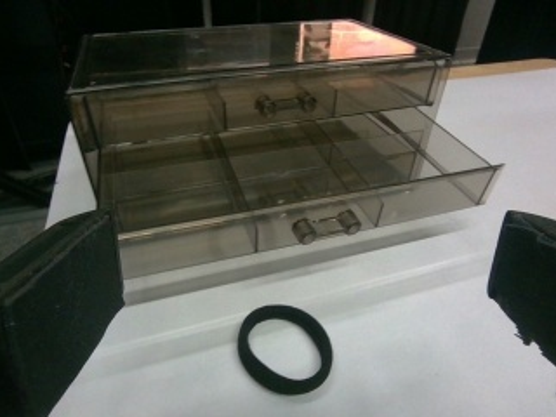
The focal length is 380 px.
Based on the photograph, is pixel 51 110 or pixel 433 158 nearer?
pixel 433 158

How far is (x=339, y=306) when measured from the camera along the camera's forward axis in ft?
0.699

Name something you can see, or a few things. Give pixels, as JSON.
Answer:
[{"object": "band", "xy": [285, 348]}]

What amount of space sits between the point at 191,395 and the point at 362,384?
3.12 inches

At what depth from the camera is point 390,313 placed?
0.210m

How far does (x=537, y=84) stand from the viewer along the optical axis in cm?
52.8

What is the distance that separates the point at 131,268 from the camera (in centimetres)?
17.8

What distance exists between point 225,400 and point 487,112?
1.415ft

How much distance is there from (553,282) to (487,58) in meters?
1.619

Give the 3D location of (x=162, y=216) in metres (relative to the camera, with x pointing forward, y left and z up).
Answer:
(0.243, 0.075, -0.005)

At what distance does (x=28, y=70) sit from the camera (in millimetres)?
1284

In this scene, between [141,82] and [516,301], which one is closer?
[516,301]

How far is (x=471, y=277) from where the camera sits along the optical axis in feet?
0.770

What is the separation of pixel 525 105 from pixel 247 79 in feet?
1.350

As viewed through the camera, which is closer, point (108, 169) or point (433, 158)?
point (108, 169)

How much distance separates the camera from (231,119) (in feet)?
0.730

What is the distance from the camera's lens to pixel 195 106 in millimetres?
210

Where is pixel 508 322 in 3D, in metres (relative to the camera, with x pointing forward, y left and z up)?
(0.208, -0.126, -0.062)
